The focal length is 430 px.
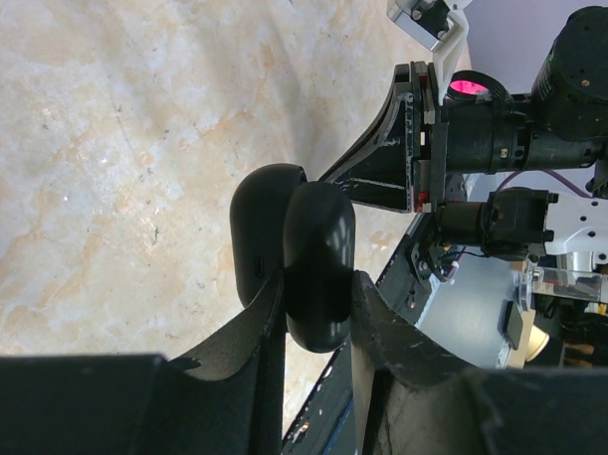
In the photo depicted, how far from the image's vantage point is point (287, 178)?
0.475 ft

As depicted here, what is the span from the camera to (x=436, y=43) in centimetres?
26.5

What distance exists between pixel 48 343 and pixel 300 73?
0.898 feet

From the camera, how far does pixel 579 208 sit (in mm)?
474

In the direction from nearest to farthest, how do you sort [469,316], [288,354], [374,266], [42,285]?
[42,285], [288,354], [374,266], [469,316]

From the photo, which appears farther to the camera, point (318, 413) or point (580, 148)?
point (318, 413)

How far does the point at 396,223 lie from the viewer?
52.5 centimetres

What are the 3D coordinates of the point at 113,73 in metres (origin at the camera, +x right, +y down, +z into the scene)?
(-0.109, -0.089, 0.249)

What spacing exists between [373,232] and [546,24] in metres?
0.46

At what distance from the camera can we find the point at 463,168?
312 mm

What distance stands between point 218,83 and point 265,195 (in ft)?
0.63

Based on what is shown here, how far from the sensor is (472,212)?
562 mm

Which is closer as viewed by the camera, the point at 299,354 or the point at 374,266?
the point at 299,354

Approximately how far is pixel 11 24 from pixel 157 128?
0.09 meters

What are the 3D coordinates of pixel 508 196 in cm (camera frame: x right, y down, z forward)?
(25.2, -3.8, 51.7)

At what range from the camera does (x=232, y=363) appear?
0.249ft

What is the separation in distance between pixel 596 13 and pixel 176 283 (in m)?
0.30

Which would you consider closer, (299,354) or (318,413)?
(299,354)

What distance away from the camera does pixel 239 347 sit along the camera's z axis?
8.5cm

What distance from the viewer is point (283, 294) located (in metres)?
0.13

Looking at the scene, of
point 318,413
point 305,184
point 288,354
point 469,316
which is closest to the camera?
point 305,184

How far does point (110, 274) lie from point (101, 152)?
0.07 metres

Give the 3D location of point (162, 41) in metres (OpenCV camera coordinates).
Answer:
(-0.088, -0.117, 0.271)
